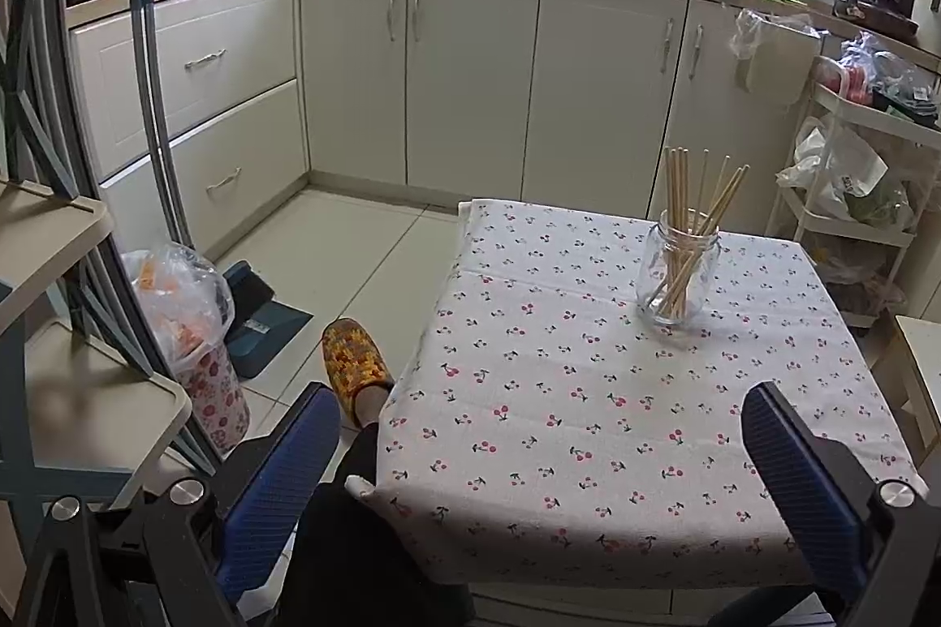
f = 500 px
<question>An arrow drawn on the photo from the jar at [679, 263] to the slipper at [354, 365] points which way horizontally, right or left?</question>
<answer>left</answer>
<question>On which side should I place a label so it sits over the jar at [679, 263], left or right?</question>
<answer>right</answer>
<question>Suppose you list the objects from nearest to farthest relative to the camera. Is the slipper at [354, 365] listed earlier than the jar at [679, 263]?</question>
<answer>no</answer>
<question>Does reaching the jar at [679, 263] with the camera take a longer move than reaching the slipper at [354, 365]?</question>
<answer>no</answer>
